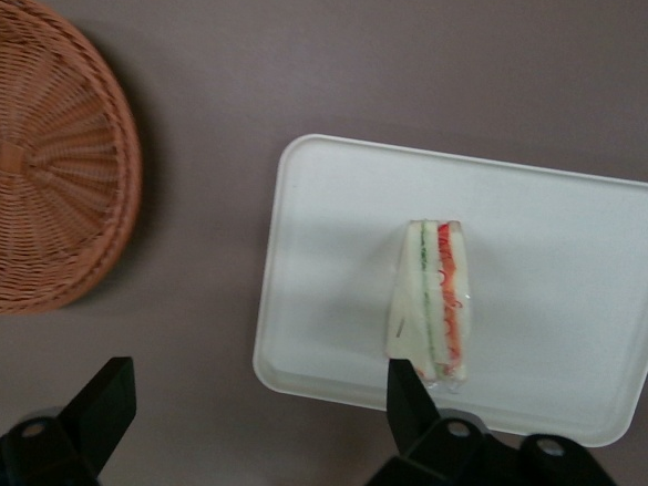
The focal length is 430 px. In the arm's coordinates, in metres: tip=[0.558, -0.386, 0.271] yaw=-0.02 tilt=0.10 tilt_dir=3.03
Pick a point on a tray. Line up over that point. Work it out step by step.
Tray: at (557, 241)
Where the gripper would land: (309, 237)
Gap right in the picture ≈ 0.235 m
Gap up in the picture ≈ -0.003 m
Picture right, in the arm's axes = (cos(yaw), sin(yaw)) = (cos(-0.02), sin(-0.02)) = (1.000, -0.020)
Picture up, in the arm's axes = (-sin(yaw), cos(yaw)) = (0.020, 1.000)
Move = gap right · picture right + gap up · picture up = 0.235 · (1.000, -0.020) + (-0.003) · (0.020, 1.000) = (0.235, -0.008) m
Goal = tip + move = (0.558, -0.386) + (0.235, -0.008) = (0.793, -0.394) m
Distance to move = √(0.235² + (-0.008)²) = 0.235 m
Lined up before the move (within 0.02 m)? 0.235 ≥ 0.02, so no
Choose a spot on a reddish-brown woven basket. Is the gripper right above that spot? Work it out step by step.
Reddish-brown woven basket: at (41, 154)
Where the gripper would land: (309, 237)
Gap right in the picture ≈ -0.260 m
Gap up in the picture ≈ 0.085 m
Picture right, in the arm's axes = (cos(yaw), sin(yaw)) = (cos(-0.02), sin(-0.02)) = (1.000, -0.020)
Picture up, in the arm's axes = (-sin(yaw), cos(yaw)) = (0.020, 1.000)
Move = gap right · picture right + gap up · picture up = -0.260 · (1.000, -0.020) + 0.085 · (0.020, 1.000) = (-0.258, 0.090) m
Goal = tip + move = (0.558, -0.386) + (-0.258, 0.090) = (0.300, -0.296) m
Distance to move = √((-0.258)² + 0.090²) = 0.273 m
Lined up (within 0.02 m)? 0.273 ≥ 0.02, so no
